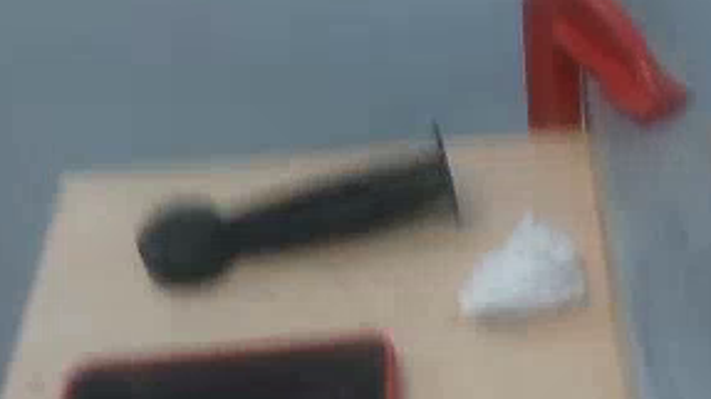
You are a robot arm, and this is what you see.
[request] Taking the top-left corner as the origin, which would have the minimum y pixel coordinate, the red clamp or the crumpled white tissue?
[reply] the red clamp
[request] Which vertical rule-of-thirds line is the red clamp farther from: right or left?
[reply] left
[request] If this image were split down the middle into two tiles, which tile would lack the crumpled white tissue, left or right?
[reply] left
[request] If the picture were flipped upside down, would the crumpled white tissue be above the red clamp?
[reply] yes
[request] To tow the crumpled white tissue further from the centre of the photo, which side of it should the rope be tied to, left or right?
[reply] right
